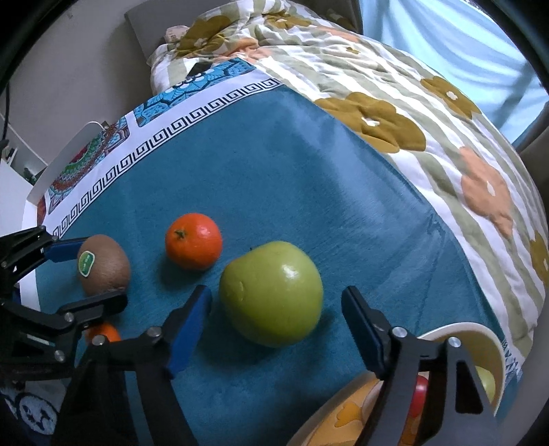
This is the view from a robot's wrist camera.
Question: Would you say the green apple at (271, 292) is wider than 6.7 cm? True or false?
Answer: False

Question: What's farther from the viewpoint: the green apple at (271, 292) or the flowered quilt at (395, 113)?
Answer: The flowered quilt

